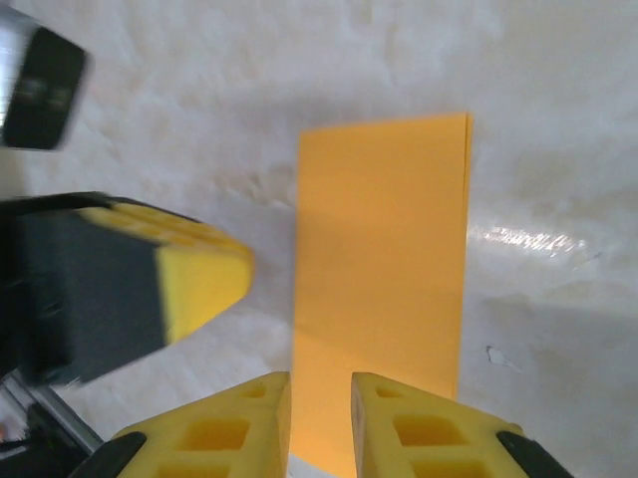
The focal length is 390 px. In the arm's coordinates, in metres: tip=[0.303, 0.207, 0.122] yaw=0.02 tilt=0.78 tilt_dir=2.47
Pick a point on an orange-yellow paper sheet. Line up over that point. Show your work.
Orange-yellow paper sheet: at (382, 216)
Going straight down, the gripper lands at: (465, 320)
Offset right in the image ≈ -0.042 m
Offset up in the image ≈ 0.051 m
Image right, in the arm's axes = (cos(yaw), sin(yaw)) = (cos(0.02), sin(0.02)) = (1.000, 0.020)
Image up, in the arm's axes = (-sin(yaw), cos(yaw)) = (-0.020, 1.000)
Move = offset right * image right + offset up * image up = -0.042 * (1.000, 0.020) + 0.051 * (-0.020, 1.000) = (-0.043, 0.050) m
Target = tip + move = (0.303, 0.207) + (-0.043, 0.050) = (0.260, 0.257) m
Length of the move = sqrt((-0.043)^2 + 0.050^2) = 0.066 m
Already lined up (within 0.02 m)? 0.066 >= 0.02, so no
